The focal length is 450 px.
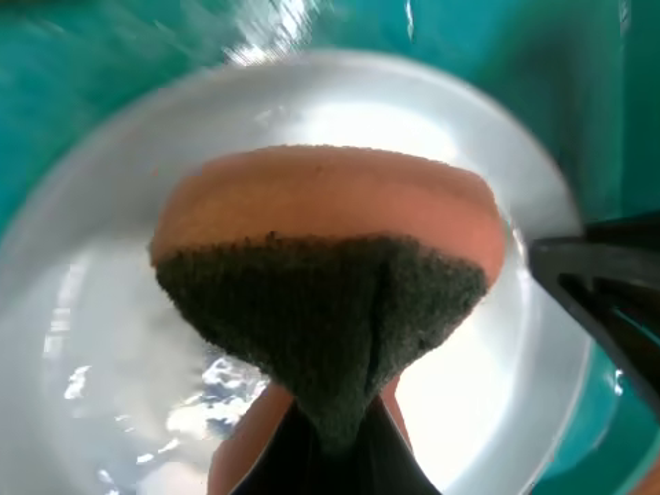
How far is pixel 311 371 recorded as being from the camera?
7.0 centimetres

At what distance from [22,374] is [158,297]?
0.140 feet

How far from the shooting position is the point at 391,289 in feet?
0.222

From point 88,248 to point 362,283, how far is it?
3.52 inches

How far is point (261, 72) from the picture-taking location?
0.398 ft

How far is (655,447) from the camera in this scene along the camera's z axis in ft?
0.620

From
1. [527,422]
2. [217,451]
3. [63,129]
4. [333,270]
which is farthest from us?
[527,422]

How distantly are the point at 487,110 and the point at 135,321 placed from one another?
123mm

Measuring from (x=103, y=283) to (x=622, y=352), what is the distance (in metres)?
0.148

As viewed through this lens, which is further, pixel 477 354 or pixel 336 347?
pixel 477 354

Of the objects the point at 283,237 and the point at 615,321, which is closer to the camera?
the point at 283,237

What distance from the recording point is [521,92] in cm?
14.6

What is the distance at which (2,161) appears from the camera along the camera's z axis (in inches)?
4.55

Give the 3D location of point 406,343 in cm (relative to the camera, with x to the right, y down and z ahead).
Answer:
(1.2, 1.6, 7.3)

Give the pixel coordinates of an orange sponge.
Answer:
[327,206]

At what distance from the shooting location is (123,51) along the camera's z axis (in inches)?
4.56

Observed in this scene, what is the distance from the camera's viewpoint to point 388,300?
6.8 cm

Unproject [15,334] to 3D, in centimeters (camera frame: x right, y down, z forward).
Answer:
(-8.6, 2.4, 12.2)
